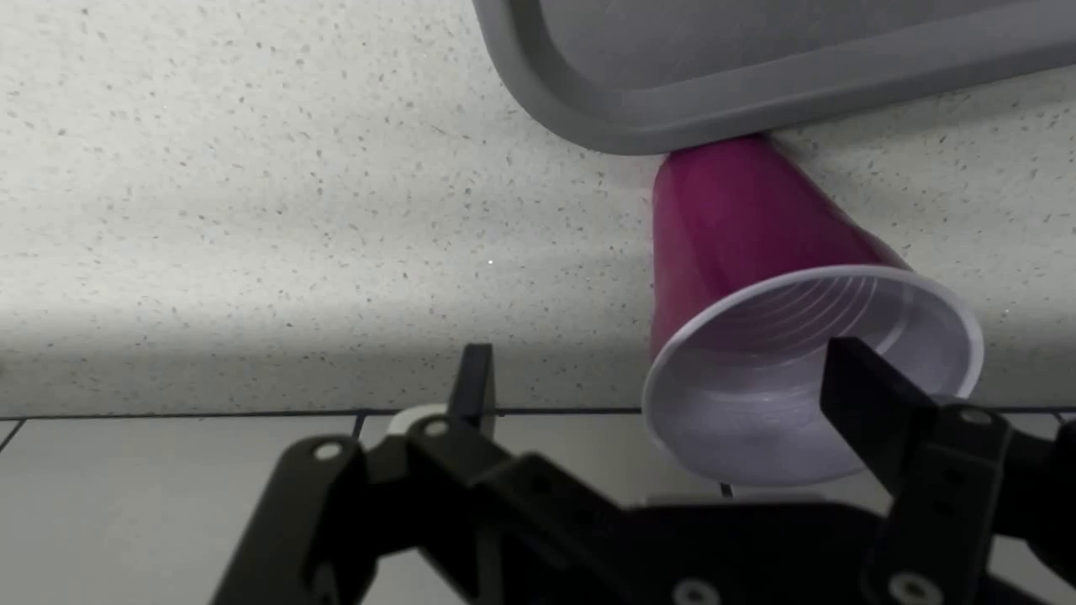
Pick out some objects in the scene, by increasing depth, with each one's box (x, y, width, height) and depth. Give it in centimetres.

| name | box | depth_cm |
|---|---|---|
| magenta plastic cup | [642, 136, 342, 351] | 16.0 |
| gray plastic tray | [474, 0, 602, 155] | 23.4 |

